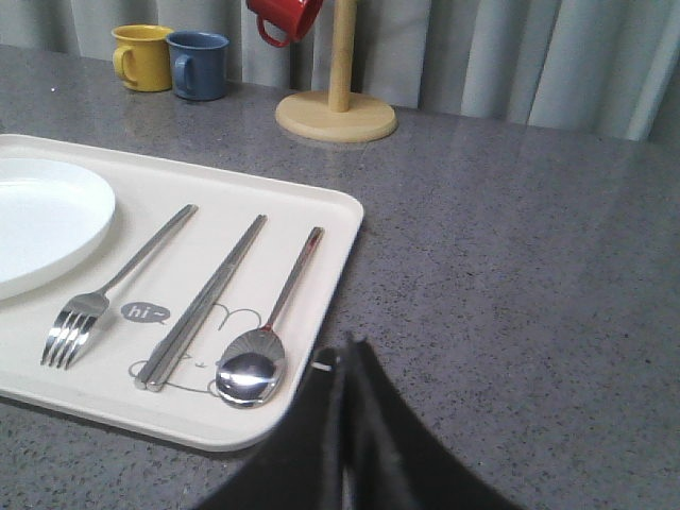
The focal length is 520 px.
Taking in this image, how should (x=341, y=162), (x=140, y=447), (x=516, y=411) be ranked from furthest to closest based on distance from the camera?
(x=341, y=162) > (x=516, y=411) > (x=140, y=447)

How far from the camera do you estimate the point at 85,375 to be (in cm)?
29.4

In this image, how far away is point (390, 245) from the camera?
425mm

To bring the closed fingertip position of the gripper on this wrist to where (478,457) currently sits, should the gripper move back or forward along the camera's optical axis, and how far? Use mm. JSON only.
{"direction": "forward", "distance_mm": 152}

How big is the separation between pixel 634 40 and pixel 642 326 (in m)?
0.417

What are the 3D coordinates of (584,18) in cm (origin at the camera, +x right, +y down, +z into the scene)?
(28.7, -25.9, 61.1)

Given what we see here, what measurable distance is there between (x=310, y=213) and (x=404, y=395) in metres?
0.201

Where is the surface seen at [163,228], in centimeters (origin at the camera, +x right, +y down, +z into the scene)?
(-13.5, -1.1, 40.7)

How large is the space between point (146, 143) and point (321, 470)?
53.6 cm

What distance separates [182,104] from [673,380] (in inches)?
22.75

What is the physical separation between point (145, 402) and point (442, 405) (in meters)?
0.163

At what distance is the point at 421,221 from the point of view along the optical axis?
0.460m

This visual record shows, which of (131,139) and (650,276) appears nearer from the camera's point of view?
(650,276)

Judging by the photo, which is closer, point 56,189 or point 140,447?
point 140,447

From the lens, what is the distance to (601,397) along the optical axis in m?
0.308

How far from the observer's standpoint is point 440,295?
376 millimetres

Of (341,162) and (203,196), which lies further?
(341,162)

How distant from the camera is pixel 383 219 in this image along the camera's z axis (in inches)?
18.09

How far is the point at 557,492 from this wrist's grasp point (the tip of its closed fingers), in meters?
0.196

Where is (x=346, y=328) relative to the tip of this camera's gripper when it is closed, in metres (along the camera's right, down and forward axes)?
(0.004, 0.024, 0.225)

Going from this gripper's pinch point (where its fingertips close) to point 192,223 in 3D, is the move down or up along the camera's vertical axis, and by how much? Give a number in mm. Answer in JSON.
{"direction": "up", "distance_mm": 47}

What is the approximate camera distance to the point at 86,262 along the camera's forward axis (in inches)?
14.68

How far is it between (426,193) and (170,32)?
16.35 inches

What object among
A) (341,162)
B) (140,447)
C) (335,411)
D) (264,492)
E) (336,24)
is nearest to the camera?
(264,492)

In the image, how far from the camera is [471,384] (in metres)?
0.309

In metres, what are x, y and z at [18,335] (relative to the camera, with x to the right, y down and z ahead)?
(-0.189, 0.055, 0.314)

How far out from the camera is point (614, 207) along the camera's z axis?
506 millimetres
